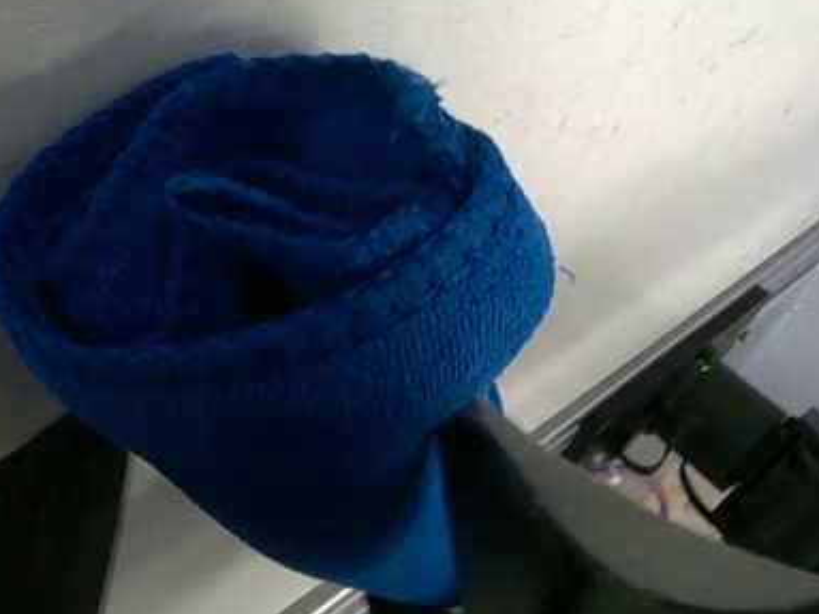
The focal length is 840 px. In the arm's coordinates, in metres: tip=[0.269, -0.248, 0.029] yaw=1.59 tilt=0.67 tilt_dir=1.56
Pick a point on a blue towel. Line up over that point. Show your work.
Blue towel: at (268, 266)
Where the gripper would land: (223, 317)
Gap right in the image ≈ -0.010 m, after correcting for the viewing angle (in raw pixels, the point is right of the landing spot)
Gap up in the image ≈ 0.053 m
Image right, in the arm's axes = (cos(yaw), sin(yaw)) = (cos(1.59), sin(1.59)) = (-0.019, 1.000)
Image up, in the arm's axes = (-sin(yaw), cos(yaw)) = (-1.000, -0.019)
Move = gap right × image right + gap up × image up = -0.010 × (-0.019, 1.000) + 0.053 × (-1.000, -0.019) = (-0.053, -0.011) m
Goal = tip + move = (0.269, -0.248) + (-0.053, -0.011) = (0.216, -0.259) m
Distance to move = √((-0.053)² + (-0.011)²) = 0.054 m
Lined up before moving (within 0.02 m)? 0.054 ≥ 0.02, so no
